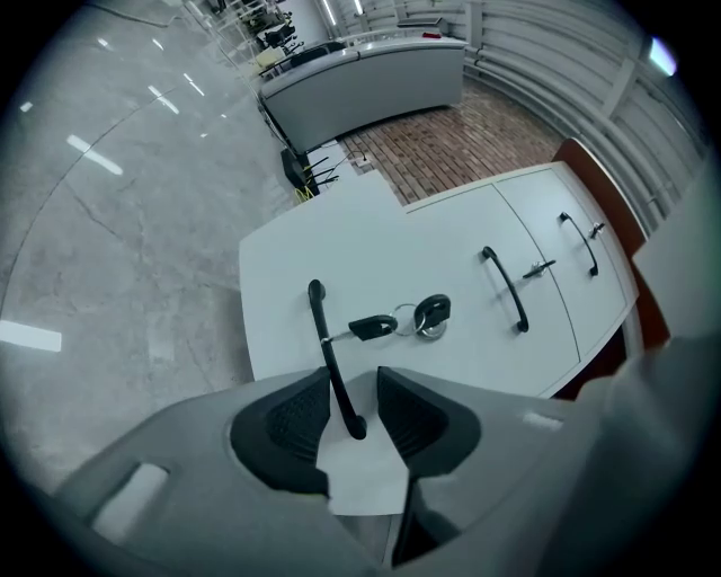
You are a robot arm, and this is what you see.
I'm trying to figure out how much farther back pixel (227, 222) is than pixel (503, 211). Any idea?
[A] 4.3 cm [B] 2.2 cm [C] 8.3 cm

C

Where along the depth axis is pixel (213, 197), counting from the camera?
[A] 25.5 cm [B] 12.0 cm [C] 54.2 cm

A

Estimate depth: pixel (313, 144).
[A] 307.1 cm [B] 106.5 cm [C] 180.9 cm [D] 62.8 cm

B

